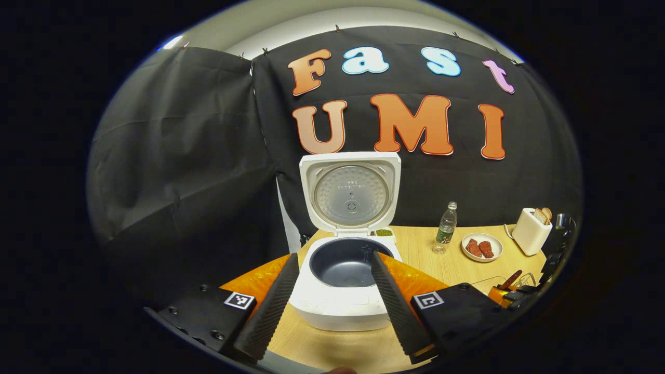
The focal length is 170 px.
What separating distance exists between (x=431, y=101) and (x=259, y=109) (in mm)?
990

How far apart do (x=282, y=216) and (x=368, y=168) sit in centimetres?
98.3

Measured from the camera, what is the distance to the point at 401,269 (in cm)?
10.4

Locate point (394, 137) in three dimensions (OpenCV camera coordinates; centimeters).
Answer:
(26.8, -24.6, 64.5)

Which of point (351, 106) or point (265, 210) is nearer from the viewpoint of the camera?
point (351, 106)

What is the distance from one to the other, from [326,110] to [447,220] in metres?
0.760

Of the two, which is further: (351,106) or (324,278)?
(351,106)

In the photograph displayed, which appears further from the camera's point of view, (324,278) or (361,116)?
(361,116)

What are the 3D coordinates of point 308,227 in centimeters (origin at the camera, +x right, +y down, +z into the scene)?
(-17.9, 34.0, 122.5)

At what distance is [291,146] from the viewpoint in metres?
0.987

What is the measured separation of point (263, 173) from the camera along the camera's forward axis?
0.959 metres

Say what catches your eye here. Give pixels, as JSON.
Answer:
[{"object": "rice cooker", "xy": [342, 291]}]

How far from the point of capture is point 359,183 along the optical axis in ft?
1.288

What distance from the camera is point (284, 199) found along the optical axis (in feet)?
3.724

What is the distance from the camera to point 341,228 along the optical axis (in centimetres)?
47.5

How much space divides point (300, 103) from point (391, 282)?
95.8 cm

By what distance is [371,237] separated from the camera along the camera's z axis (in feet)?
1.482

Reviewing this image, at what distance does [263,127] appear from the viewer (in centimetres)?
94.6
